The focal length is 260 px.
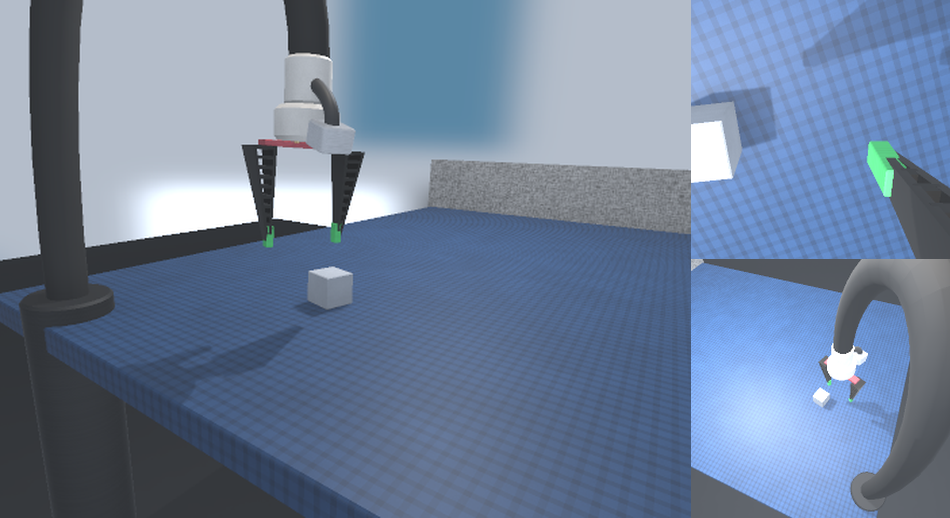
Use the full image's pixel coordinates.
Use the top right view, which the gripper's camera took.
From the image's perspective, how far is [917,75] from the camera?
19.5cm

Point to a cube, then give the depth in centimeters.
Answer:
[705,141], 15.3 centimeters

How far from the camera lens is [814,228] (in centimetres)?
24.0

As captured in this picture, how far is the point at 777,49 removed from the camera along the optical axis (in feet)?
0.568

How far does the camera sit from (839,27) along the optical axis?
17.3 centimetres
